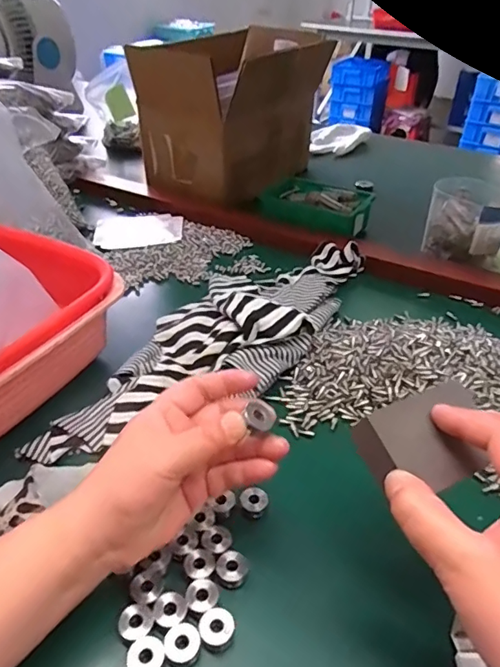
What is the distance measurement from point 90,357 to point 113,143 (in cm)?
70.7

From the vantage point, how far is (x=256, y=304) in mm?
478

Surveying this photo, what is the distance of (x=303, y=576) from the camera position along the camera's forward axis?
34.7 cm

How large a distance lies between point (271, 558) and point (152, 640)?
10.3 cm

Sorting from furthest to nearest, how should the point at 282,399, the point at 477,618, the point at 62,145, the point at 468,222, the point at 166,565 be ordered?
the point at 62,145 > the point at 468,222 > the point at 282,399 > the point at 166,565 > the point at 477,618

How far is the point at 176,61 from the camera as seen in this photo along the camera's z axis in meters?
0.675

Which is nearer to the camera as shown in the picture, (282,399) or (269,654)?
(269,654)

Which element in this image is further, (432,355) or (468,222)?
(468,222)

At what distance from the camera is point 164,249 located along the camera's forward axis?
26.33 inches

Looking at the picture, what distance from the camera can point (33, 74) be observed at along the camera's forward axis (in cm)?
106.9

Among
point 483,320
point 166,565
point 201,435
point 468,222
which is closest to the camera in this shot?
point 201,435

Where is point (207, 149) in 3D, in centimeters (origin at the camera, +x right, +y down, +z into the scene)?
(-6.3, -27.1, 73.5)

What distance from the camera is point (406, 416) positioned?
0.268 meters

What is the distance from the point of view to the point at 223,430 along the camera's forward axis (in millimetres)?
285

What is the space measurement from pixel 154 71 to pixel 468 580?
0.729m

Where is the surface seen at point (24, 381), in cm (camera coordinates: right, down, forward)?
(-17.7, 3.7, 39.1)

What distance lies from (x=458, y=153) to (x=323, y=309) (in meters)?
0.727

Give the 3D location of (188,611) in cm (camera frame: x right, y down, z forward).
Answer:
(-3.6, 16.4, 29.4)

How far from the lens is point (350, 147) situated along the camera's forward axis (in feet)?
3.454

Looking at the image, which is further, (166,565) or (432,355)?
(432,355)

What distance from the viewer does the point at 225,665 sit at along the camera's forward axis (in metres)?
0.317

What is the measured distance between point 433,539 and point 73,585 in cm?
18.6

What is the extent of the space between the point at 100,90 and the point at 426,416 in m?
1.009
